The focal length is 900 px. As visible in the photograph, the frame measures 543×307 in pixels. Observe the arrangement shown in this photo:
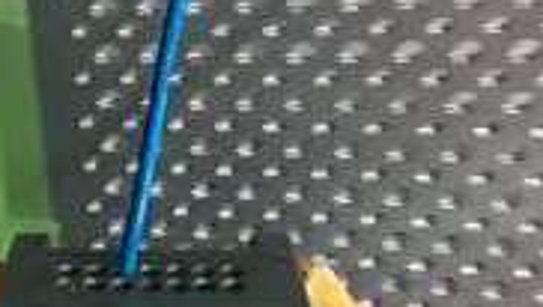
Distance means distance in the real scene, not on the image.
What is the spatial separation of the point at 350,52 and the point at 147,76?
8.2 cm

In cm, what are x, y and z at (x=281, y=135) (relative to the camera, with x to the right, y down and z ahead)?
(0.4, -0.7, 37.2)

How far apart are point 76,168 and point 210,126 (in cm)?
6.5

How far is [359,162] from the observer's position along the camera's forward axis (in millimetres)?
373

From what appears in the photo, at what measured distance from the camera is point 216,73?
366 millimetres

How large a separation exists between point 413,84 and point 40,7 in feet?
0.501

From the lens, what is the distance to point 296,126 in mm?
370

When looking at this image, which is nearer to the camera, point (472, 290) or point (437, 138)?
point (437, 138)

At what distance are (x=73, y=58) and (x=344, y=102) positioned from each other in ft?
0.372

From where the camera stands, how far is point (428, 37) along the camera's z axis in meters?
0.350

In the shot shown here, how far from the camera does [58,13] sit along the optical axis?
1.195 ft

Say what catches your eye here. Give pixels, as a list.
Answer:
- black multi-hole connector (150, 296)
- blue cable (165, 76)

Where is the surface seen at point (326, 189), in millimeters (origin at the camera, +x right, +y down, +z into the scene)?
(23, 15, 379)

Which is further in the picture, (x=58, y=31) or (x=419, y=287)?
(x=419, y=287)

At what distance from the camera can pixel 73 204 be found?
0.397 metres

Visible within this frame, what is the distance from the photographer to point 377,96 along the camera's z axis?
0.361 metres

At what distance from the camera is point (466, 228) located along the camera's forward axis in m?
0.378

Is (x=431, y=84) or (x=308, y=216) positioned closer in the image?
(x=431, y=84)
